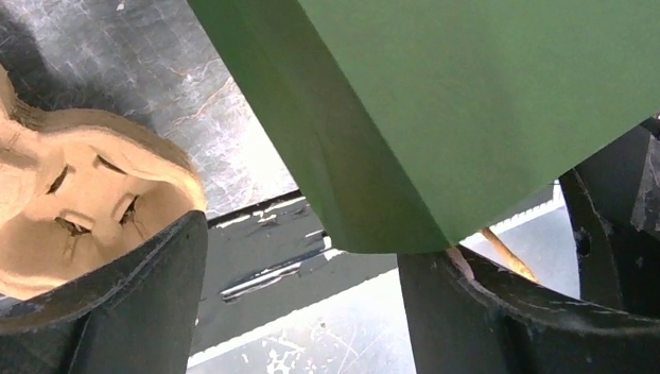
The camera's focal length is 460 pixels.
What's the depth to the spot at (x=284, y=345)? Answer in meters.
0.439 meters
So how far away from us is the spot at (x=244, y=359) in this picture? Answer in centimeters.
42.2 centimeters
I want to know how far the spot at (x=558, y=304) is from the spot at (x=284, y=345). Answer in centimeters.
39.2 centimeters
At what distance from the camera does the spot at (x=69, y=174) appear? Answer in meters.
0.253 meters
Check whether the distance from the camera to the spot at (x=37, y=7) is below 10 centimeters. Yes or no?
No
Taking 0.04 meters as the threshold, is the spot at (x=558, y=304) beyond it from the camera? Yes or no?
Yes
